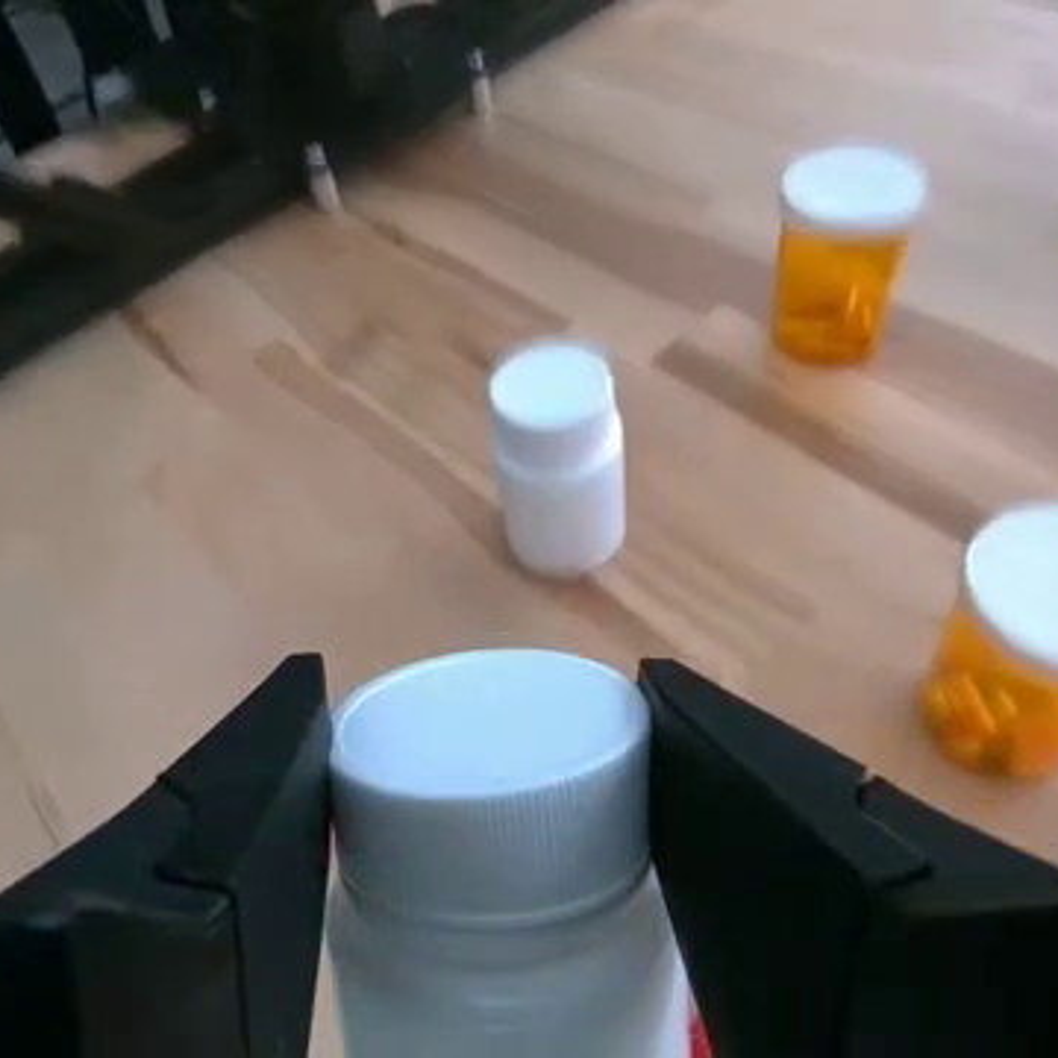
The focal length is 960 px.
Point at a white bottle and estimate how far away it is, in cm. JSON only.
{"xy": [551, 383], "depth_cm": 27.9}
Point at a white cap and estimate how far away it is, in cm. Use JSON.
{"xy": [492, 739], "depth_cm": 9.3}
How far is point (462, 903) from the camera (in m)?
0.089
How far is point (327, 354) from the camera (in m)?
0.416
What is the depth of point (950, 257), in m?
0.379
